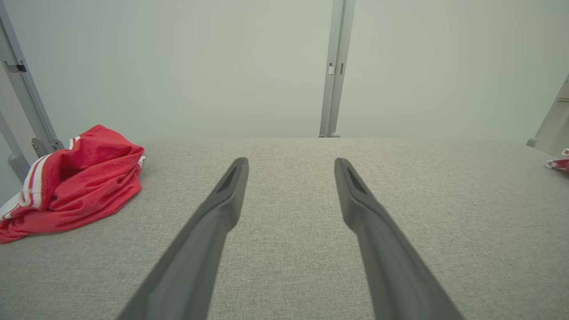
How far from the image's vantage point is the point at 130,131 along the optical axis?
784 mm

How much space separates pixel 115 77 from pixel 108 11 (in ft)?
0.64

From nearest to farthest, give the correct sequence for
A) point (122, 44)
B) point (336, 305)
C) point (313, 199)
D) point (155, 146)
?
point (336, 305) < point (313, 199) < point (155, 146) < point (122, 44)

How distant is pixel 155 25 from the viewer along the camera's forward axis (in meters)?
0.64

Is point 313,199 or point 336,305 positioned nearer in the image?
point 336,305

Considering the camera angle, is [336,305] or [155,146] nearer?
[336,305]

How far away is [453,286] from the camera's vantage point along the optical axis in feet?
0.68

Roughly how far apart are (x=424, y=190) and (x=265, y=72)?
59.1 centimetres

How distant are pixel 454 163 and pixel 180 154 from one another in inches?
20.90

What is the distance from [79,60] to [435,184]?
1017 mm

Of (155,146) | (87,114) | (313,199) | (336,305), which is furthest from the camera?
(87,114)

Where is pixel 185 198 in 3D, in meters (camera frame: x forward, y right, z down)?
(0.304, -0.139, 0.064)

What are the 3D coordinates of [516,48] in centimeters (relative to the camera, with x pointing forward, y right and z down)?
(75.1, 87.3, -39.2)

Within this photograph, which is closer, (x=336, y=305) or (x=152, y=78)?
(x=336, y=305)

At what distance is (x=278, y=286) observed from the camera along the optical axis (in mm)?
206

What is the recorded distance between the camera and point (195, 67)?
70.6 cm

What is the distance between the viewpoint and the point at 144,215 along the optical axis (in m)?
0.28

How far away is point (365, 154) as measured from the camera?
0.43 m

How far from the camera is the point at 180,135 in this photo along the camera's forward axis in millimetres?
806

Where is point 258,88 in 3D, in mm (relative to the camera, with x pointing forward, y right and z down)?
(752, -86, -225)

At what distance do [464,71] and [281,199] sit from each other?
0.91 meters

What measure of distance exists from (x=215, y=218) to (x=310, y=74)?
74.2cm

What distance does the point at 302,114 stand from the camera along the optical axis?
809 mm
